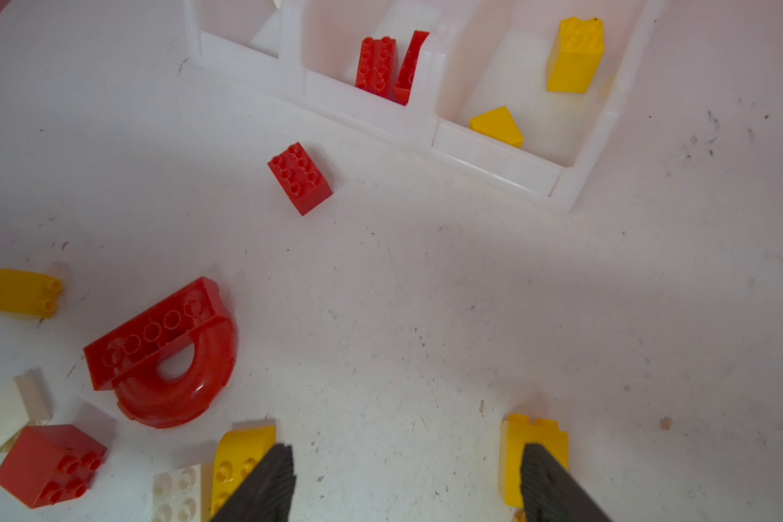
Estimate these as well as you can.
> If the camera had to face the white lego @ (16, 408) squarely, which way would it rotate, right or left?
Left.
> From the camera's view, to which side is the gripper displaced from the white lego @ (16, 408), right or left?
Right.
